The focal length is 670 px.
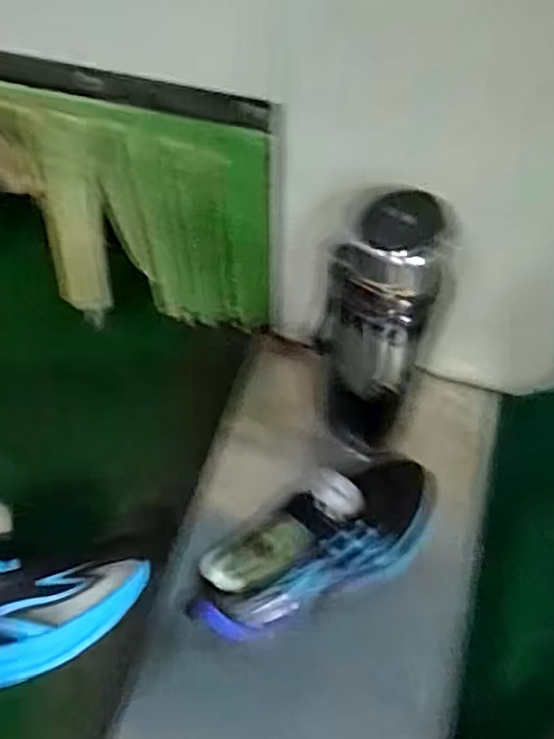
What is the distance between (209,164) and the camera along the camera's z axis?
0.544 m

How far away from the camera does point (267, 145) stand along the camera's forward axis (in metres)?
0.510

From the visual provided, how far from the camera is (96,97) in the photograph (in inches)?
20.50

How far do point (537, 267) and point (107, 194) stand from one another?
0.373 meters

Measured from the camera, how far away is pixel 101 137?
555mm

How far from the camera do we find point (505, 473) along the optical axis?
3.742 feet

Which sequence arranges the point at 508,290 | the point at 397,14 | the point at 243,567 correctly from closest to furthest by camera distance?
the point at 397,14 → the point at 243,567 → the point at 508,290

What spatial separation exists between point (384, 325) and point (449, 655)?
0.986ft

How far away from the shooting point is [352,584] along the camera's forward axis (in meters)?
0.526

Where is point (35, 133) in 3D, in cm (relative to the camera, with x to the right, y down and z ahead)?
(-20.2, -19.6, 57.5)

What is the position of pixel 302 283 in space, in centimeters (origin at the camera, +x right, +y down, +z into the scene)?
(2.3, -7.6, 60.1)

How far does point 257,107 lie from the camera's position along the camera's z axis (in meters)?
0.485

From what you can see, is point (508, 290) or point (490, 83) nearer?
point (490, 83)

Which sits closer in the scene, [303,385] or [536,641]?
[303,385]

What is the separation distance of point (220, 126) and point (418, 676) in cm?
47.3

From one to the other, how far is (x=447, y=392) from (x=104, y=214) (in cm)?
36.4

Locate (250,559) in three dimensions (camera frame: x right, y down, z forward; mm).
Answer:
(-19, 134, 459)

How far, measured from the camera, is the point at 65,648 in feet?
1.348

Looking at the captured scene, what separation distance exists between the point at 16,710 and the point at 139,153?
0.459 metres

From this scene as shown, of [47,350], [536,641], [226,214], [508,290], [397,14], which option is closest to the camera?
[397,14]

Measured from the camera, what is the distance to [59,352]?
0.703 metres

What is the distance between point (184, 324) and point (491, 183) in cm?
32.8

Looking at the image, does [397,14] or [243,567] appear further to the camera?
[243,567]
